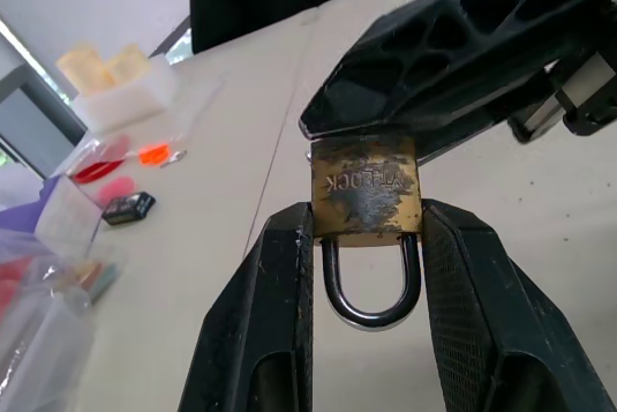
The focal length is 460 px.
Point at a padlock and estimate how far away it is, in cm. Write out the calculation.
Location: (365, 175)
Edges: (362, 137), (374, 329)
Size in pixels = sqrt((374 - 362)^2 + (329 - 137)^2) = 192 px
Physical size ≈ 4.2 cm
Depth = focal length * physical size / size in pixels = 460 * 4.2 / 192 = 10.1 cm
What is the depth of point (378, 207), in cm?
9.7
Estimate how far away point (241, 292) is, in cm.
6.9
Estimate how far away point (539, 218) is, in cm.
24.3
